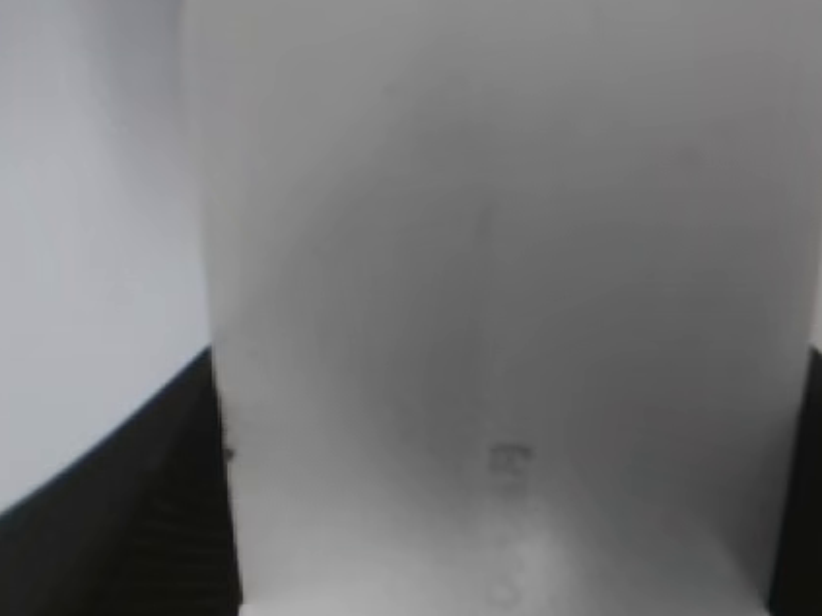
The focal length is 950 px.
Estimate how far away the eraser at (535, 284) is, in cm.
9.5
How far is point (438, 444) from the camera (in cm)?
10.1
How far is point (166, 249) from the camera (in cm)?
15.2
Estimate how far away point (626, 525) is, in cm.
10.4
